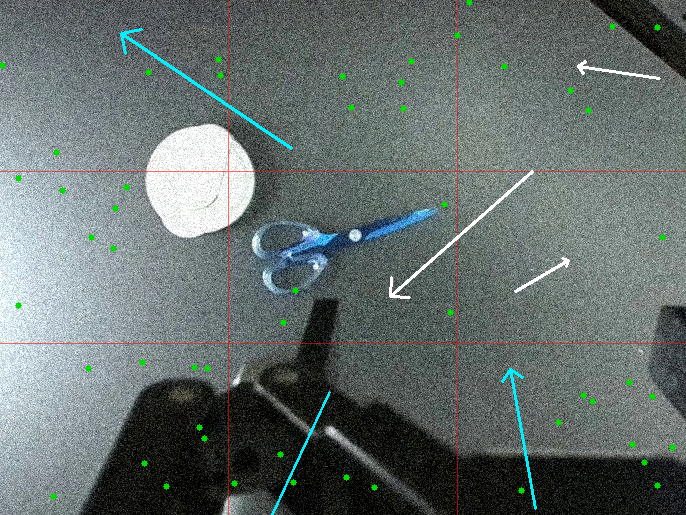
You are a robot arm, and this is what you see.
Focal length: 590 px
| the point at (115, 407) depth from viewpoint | 20.3 inches |
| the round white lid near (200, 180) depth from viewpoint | 19.3 inches |
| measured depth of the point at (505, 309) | 19.7 inches |
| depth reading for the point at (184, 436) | 3.9 inches |
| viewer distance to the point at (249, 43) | 19.7 inches |
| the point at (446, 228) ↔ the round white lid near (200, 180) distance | 8.2 inches |
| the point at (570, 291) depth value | 19.6 inches |
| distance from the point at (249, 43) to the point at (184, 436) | 18.0 inches |
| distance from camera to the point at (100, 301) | 20.2 inches |
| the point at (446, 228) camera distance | 19.7 inches |
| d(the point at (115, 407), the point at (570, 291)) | 15.9 inches |
